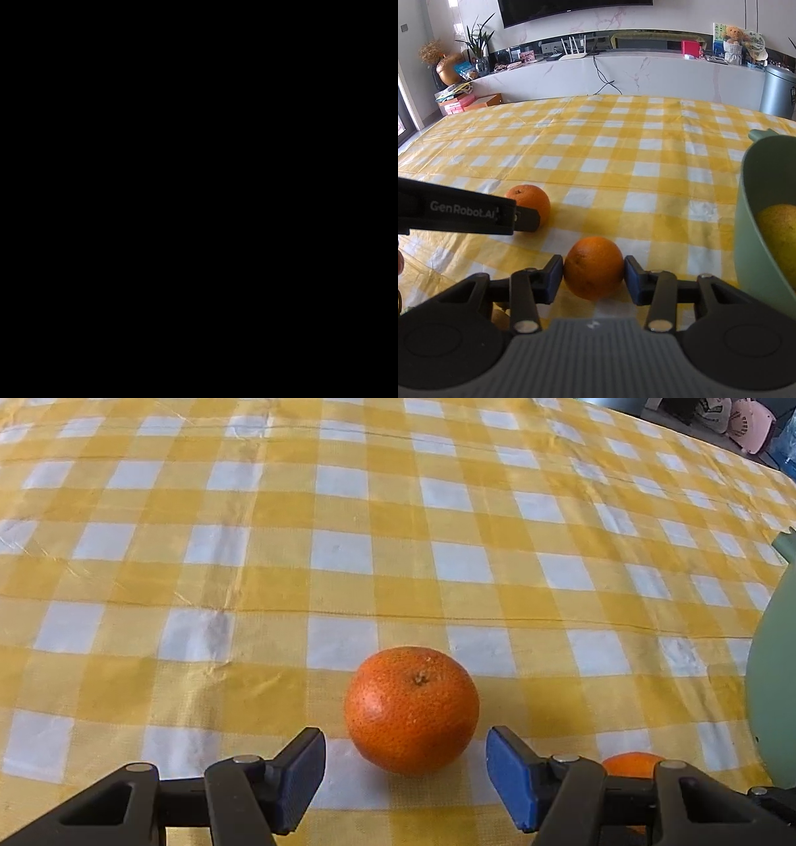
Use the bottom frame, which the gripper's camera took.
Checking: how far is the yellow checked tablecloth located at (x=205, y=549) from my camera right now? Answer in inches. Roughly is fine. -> 9 in
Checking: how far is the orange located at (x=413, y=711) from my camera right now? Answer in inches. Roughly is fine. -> 6 in
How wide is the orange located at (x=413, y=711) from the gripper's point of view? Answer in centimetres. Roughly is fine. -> 5 cm
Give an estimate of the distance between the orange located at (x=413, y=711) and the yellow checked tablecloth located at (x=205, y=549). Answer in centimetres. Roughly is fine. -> 14 cm
